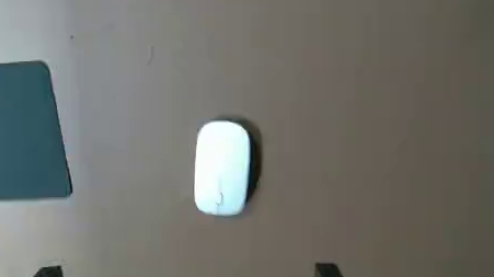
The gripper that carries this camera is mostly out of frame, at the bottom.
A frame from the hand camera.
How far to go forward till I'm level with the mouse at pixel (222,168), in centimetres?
roughly 29.9 cm

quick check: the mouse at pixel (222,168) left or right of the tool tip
right

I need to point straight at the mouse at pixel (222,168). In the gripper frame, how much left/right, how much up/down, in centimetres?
right by 1.5 cm and down by 3.2 cm

